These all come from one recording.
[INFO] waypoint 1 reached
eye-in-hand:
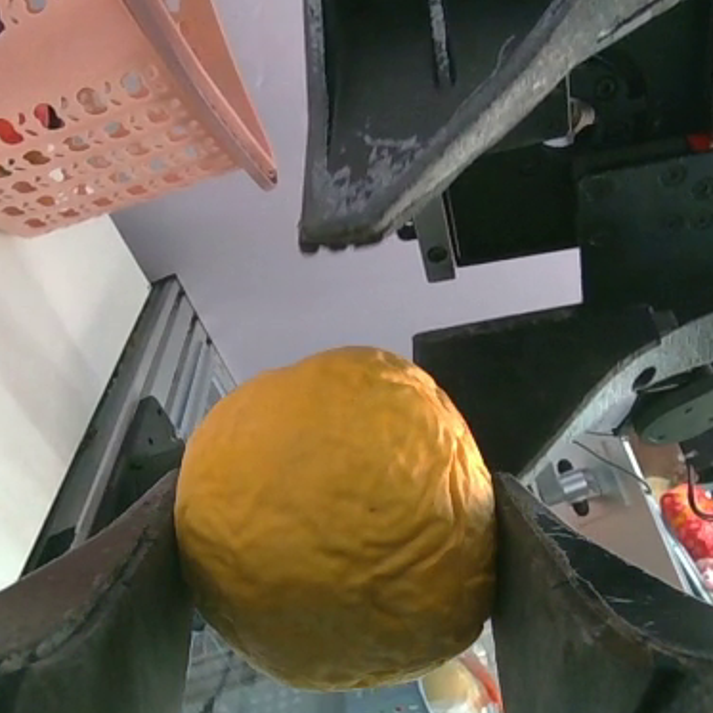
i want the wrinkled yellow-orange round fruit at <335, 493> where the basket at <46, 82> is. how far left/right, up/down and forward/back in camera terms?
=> 14.1 cm to the left, 16.1 cm up and 23.6 cm forward
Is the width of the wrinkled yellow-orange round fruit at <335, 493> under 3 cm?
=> no
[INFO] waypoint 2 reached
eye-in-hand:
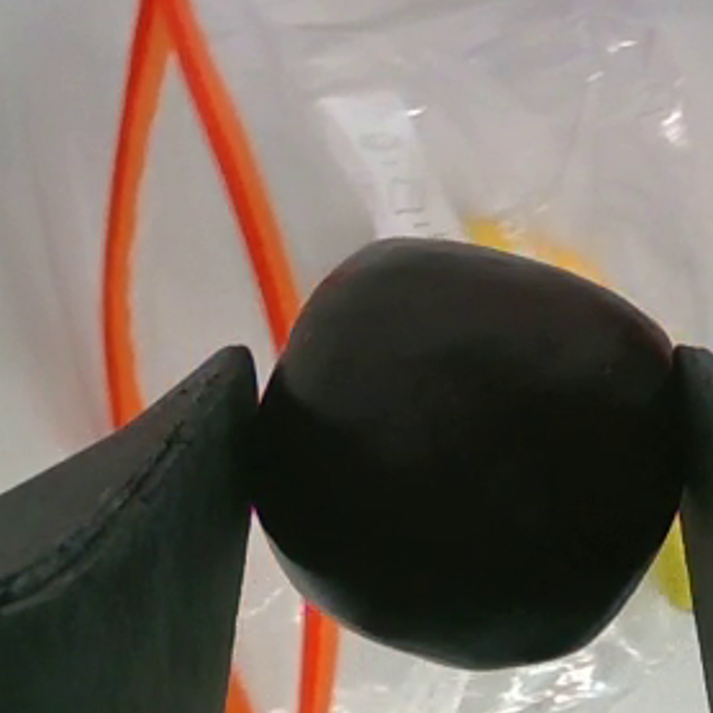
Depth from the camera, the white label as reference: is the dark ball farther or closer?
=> closer
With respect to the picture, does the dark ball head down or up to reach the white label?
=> up
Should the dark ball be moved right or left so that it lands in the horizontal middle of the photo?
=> left
